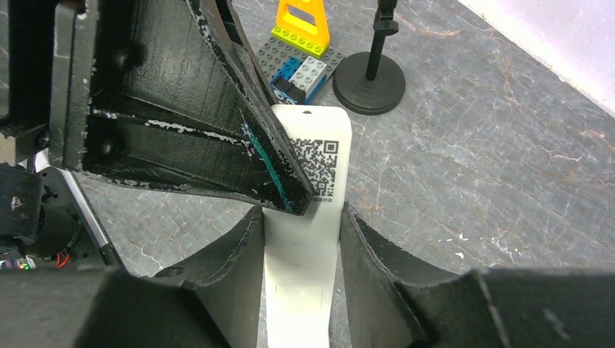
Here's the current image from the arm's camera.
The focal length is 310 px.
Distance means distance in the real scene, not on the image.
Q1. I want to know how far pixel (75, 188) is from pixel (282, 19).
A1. Approx. 39.9cm.

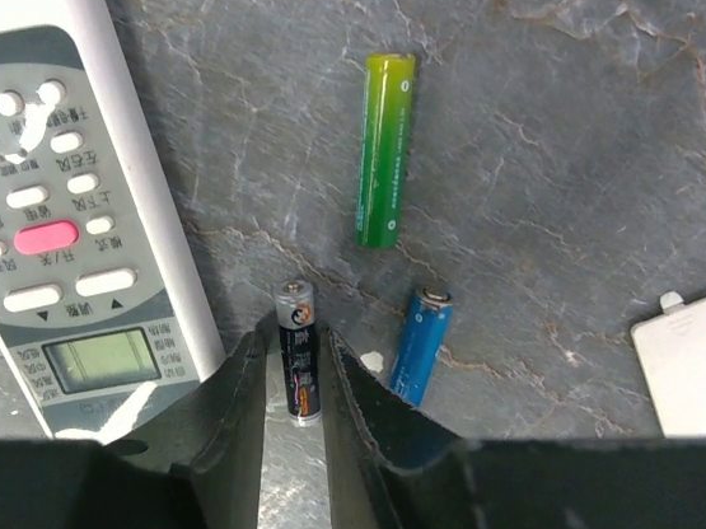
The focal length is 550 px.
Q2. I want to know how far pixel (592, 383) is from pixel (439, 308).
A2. Approx. 5.7cm.

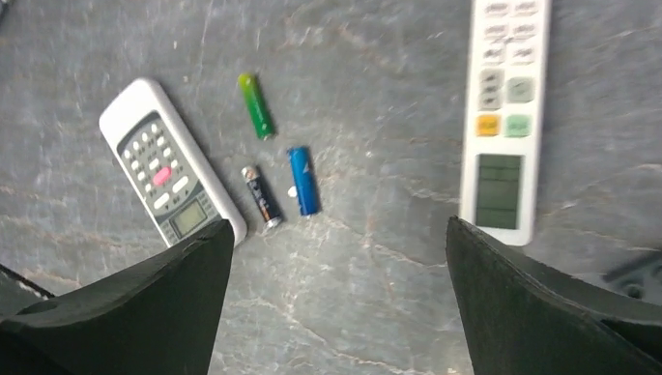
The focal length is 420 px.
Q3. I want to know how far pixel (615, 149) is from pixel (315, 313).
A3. Approx. 19.3cm.

